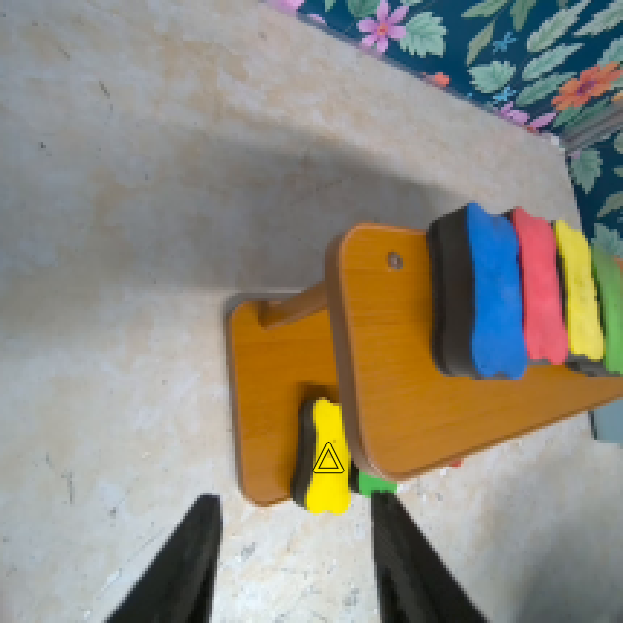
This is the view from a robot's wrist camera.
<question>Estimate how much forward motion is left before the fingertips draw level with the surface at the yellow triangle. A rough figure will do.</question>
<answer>11 centimetres</answer>
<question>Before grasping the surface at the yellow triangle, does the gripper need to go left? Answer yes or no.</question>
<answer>No</answer>
